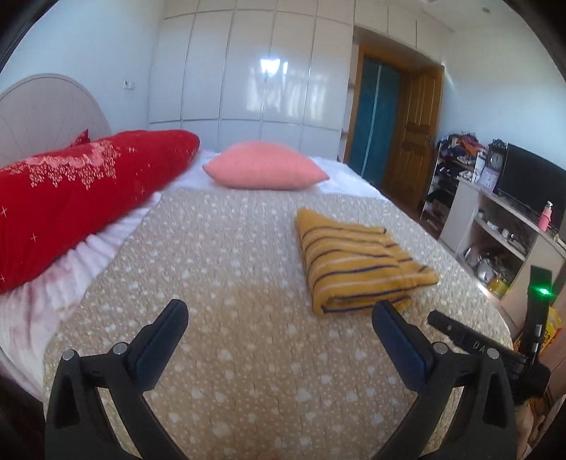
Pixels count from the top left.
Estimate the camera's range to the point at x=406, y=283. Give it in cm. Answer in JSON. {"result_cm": 28.4}
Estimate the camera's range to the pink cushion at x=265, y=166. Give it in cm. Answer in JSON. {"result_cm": 67.3}
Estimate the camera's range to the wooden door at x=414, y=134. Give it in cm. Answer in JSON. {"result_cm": 235.8}
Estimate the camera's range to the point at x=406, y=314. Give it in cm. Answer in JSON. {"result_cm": 29.5}
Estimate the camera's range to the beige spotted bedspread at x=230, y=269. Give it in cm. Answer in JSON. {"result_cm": 36.9}
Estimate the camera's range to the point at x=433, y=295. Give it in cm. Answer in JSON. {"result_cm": 33.1}
